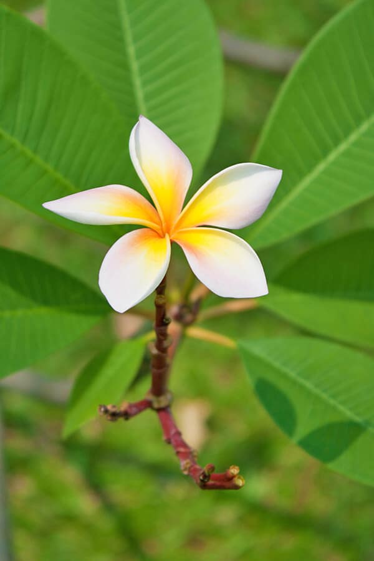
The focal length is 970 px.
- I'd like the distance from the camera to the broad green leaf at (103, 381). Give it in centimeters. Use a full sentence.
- The broad green leaf at (103, 381) sits 39.7 cm from the camera.
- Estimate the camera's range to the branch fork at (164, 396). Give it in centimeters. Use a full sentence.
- From where the picture was taken, the branch fork at (164, 396) is about 36.0 cm away.
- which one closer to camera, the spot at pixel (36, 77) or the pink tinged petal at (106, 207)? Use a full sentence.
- Of the pink tinged petal at (106, 207) and the spot at pixel (36, 77), the one nearer the lens is the pink tinged petal at (106, 207).
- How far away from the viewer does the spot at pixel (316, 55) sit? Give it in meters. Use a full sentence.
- The distance between the lens and the spot at pixel (316, 55) is 0.396 m.
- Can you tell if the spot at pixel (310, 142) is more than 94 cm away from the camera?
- no
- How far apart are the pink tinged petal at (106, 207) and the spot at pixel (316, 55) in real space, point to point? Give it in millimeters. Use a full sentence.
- Measured in 3D, the distance from the pink tinged petal at (106, 207) to the spot at pixel (316, 55) is 149 mm.
